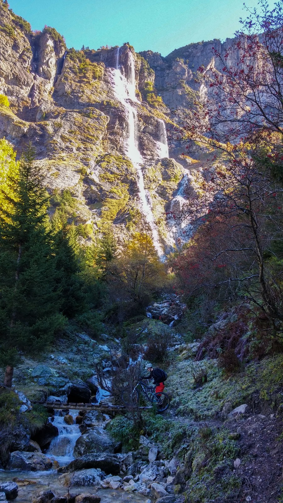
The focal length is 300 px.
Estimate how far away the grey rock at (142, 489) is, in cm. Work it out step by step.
Edges: (136, 490), (150, 490)
Physical size ≈ 23.2 cm
Apparent size = 150 - 136 = 14 px
Depth = focal length × physical size / apparent size = 300 × 23.2 / 14 = 497.1 cm
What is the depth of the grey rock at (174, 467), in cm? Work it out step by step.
Edges: (178, 459), (169, 472)
Physical size ≈ 26.0 cm
Apparent size = √((178 - 169)² + (472 - 459)²) = 16 px
Depth = focal length × physical size / apparent size = 300 × 26.0 / 16 = 487.5 cm
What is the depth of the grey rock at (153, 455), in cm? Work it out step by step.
Edges: (153, 446), (151, 462)
Physical size ≈ 32.7 cm
Apparent size = √((153 - 151)² + (462 - 446)²) = 16 px
Depth = focal length × physical size / apparent size = 300 × 32.7 / 16 = 613.1 cm
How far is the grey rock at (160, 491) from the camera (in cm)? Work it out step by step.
Edges: (151, 494), (168, 494)
Physical size ≈ 27.4 cm
Apparent size = 168 - 151 = 17 px
Depth = focal length × physical size / apparent size = 300 × 27.4 / 17 = 483.5 cm
